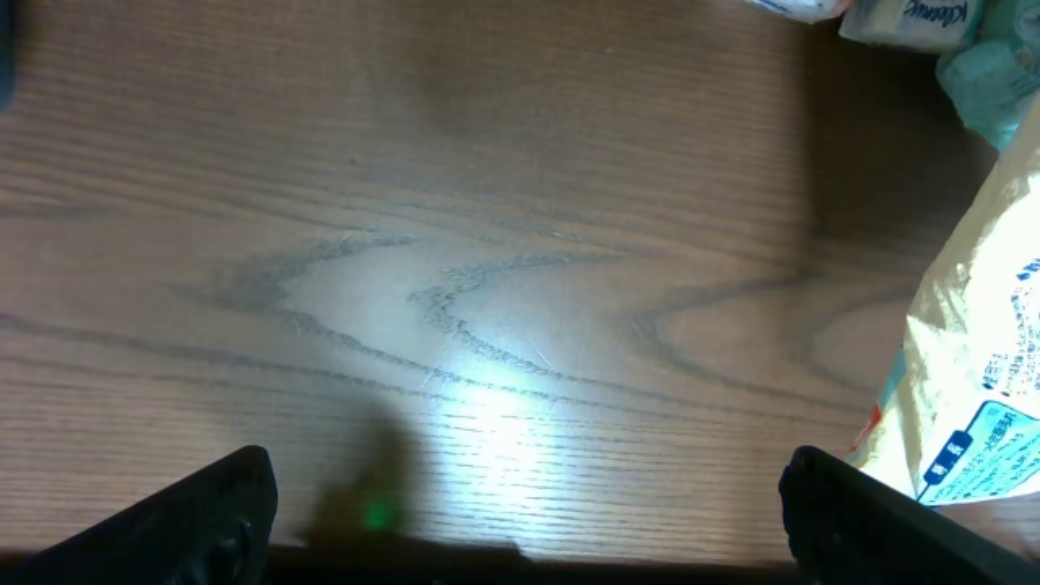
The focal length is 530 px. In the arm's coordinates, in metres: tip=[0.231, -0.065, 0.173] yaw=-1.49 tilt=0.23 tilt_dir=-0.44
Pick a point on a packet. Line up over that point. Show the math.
Packet: pixel (948, 444)
Going straight down, the gripper lands at: (480, 270)
Error right in the picture ~ 0.157 m
Error up in the picture ~ -0.039 m
Picture right, in the arm's axes = (cos(yaw), sin(yaw)) = (cos(-1.49), sin(-1.49)) = (0.081, -0.997)
Picture up, in the arm's axes = (-sin(yaw), cos(yaw)) = (0.997, 0.081)
Move = error right * picture right + error up * picture up = 0.157 * (0.081, -0.997) + (-0.039) * (0.997, 0.081) = (-0.026, -0.160) m
Target = tip + move = (0.231, -0.065) + (-0.026, -0.160) = (0.205, -0.225) m
Length of the move = sqrt((-0.026)**2 + (-0.160)**2) = 0.162 m
Lined up already (within 0.02 m)? 0.162 >= 0.02, so no
